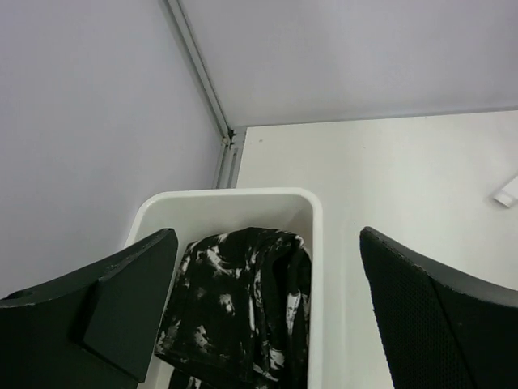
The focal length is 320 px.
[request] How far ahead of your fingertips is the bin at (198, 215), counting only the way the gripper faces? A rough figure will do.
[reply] ~22 cm
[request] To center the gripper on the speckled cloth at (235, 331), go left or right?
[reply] Left
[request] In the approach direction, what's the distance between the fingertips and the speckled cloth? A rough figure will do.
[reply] ~5 cm
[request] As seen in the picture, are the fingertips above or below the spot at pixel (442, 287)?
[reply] Above
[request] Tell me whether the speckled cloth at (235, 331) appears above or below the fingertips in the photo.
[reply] Below
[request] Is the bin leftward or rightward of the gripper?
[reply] Left
